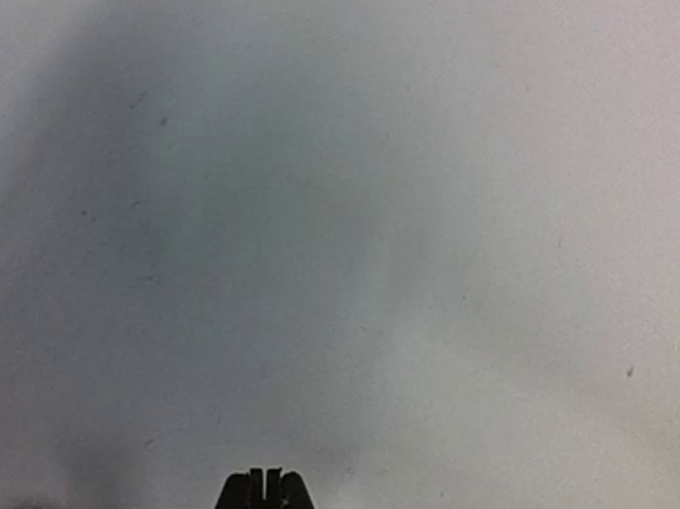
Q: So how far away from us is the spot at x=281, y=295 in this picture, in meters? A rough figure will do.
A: 0.17 m from the camera.
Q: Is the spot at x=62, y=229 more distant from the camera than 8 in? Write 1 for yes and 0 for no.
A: 0
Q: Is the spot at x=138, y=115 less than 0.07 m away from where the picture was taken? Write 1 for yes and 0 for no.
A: 0
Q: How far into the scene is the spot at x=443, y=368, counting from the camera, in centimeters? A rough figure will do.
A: Around 18 cm.
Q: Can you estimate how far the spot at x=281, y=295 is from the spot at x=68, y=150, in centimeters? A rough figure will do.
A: About 8 cm apart.
